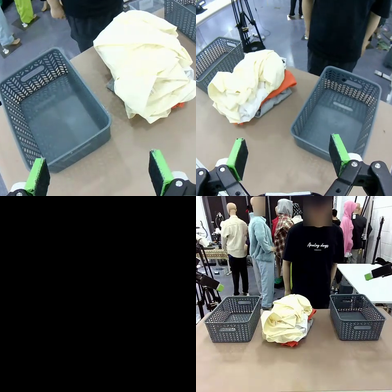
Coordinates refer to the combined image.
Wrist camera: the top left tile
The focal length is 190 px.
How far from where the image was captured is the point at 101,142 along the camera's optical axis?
47.5 centimetres

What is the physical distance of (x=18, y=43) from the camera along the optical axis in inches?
82.44

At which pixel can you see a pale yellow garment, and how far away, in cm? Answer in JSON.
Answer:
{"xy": [147, 65], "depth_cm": 43.8}

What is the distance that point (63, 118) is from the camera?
0.56 meters

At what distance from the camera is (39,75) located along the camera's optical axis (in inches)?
22.85

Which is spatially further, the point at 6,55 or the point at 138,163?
the point at 6,55

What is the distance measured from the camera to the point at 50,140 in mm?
534

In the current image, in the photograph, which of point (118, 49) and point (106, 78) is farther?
point (106, 78)

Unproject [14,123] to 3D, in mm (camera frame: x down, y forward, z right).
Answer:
(68, 462, -220)

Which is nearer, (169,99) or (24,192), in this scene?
(24,192)

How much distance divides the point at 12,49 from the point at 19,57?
0.715ft

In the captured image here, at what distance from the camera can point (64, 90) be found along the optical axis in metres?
0.61

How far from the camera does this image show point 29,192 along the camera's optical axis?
99 millimetres

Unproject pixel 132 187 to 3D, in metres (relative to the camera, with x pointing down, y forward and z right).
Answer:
(0.232, 0.444, 0.090)

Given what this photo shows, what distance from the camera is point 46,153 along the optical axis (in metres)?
0.52

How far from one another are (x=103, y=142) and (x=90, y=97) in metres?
0.12

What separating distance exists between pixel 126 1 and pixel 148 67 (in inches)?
81.68

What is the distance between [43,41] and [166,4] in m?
1.67
